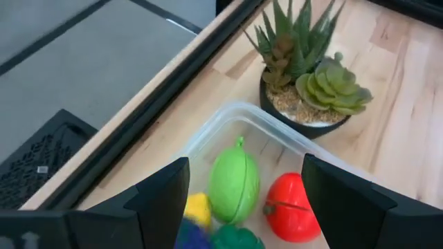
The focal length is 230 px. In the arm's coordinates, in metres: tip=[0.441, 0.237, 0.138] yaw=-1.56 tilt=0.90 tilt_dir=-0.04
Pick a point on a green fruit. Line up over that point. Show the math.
Green fruit: pixel (234, 183)
Spot straight below the gripper: (228, 207)
Offset right in the image ≈ 0.004 m
Offset up in the image ≈ 0.018 m
Image right, in the arm's axes = (cos(yaw), sin(yaw)) = (cos(-1.56), sin(-1.56)) = (0.011, -1.000)
Image up, in the arm's axes = (-sin(yaw), cos(yaw)) = (1.000, 0.011)
Move = offset right × image right + offset up × image up = 0.004 × (0.011, -1.000) + 0.018 × (1.000, 0.011) = (0.018, -0.004) m
Target = tip + move = (0.441, 0.237) + (0.018, -0.004) = (0.459, 0.233) m
Distance to move = √(0.018² + (-0.004)²) = 0.018 m
Lined up before the move (within 0.02 m)? 0.018 < 0.02, so yes
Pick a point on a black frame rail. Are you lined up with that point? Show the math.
Black frame rail: pixel (138, 118)
Spot straight below the gripper: (228, 207)
Offset right in the image ≈ -0.098 m
Offset up in the image ≈ 0.099 m
Image right, in the arm's axes = (cos(yaw), sin(yaw)) = (cos(-1.56), sin(-1.56)) = (0.011, -1.000)
Image up, in the arm's axes = (-sin(yaw), cos(yaw)) = (1.000, 0.011)
Move = offset right × image right + offset up × image up = -0.098 × (0.011, -1.000) + 0.099 × (1.000, 0.011) = (0.098, 0.099) m
Target = tip + move = (0.441, 0.237) + (0.098, 0.099) = (0.539, 0.336) m
Distance to move = √(0.098² + 0.099²) = 0.139 m
Lined up (within 0.02 m)? 0.139 ≥ 0.02, so no
